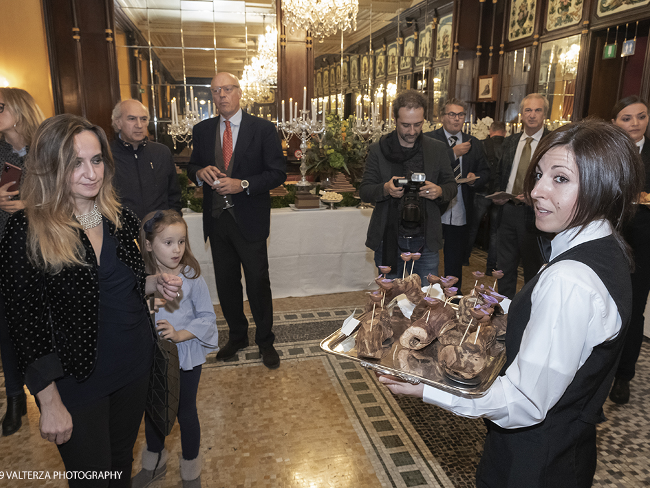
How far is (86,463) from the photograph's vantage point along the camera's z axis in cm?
132

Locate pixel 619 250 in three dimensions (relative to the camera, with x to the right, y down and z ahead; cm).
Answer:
(67, 2, 101)

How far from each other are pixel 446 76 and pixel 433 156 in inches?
216

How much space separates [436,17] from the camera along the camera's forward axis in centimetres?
756

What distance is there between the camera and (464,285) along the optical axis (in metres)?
4.60

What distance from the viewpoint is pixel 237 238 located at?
3.00m

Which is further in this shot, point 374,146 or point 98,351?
point 374,146

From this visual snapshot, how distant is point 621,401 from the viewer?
269 cm

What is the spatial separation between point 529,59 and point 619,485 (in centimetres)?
616

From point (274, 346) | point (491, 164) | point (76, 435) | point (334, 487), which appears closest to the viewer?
point (76, 435)

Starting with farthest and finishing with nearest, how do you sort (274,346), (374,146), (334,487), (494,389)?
(274,346), (374,146), (334,487), (494,389)

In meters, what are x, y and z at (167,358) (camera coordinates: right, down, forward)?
(-0.57, 0.41, 1.61)

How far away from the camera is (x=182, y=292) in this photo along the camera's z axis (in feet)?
6.09

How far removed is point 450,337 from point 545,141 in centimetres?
61

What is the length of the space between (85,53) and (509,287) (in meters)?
6.36

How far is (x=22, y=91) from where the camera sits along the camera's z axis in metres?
2.26

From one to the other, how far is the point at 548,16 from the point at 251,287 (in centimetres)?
592

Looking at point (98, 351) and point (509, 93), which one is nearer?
point (98, 351)

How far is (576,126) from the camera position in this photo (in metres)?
1.03

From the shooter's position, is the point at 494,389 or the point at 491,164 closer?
the point at 494,389

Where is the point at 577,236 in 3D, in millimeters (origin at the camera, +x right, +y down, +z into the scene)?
(583, -18, 1023)

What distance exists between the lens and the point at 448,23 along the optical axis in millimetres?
7427

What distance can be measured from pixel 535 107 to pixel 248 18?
5.04 meters
